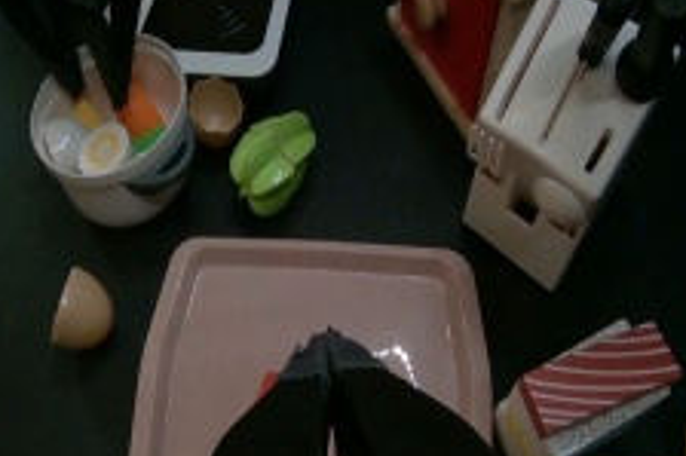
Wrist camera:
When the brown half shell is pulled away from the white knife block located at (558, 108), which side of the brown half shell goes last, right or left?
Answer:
right
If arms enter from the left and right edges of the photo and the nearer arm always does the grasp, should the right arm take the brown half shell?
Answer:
no
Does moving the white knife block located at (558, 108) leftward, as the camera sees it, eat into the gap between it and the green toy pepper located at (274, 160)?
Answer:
yes
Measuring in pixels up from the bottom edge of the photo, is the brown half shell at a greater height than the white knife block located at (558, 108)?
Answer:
no
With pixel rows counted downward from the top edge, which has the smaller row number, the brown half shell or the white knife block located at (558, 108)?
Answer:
the white knife block
